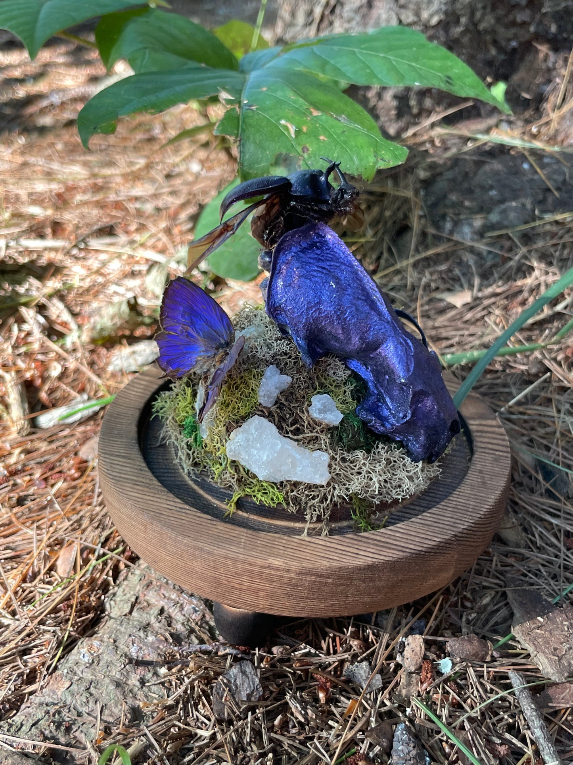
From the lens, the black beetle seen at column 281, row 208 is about 327 mm away.
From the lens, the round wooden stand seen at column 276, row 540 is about 308 mm away.
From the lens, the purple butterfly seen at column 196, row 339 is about 336 mm away.
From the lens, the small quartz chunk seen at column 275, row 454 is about 316 mm away.
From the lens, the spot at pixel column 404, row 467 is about 335 mm away.
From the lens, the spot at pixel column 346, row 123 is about 381 mm away.
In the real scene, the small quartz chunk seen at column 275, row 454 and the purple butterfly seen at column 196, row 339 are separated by 64 mm, point to point.
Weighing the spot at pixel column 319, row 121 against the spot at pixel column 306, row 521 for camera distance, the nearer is the spot at pixel column 306, row 521.
